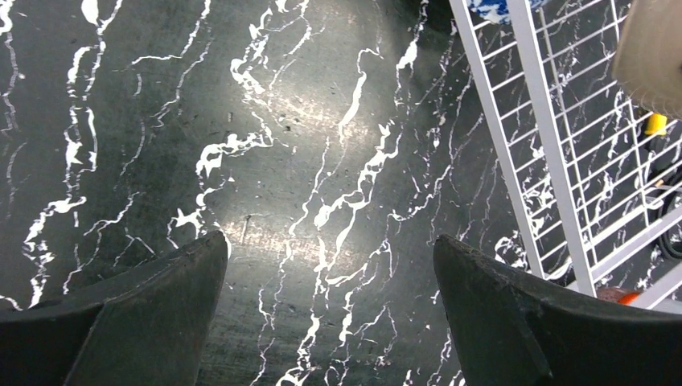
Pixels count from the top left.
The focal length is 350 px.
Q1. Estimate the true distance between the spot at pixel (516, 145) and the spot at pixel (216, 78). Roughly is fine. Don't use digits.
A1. Thirty centimetres.

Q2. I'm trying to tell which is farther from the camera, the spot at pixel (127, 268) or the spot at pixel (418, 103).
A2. The spot at pixel (418, 103).

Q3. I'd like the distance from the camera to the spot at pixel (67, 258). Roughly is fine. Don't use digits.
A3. Twenty-five centimetres.

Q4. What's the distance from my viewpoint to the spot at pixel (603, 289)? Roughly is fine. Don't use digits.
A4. Forty-two centimetres.

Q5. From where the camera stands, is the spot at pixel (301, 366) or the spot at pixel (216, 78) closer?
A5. The spot at pixel (216, 78).

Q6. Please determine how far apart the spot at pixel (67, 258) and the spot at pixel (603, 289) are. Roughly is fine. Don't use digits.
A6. Fifty-six centimetres.

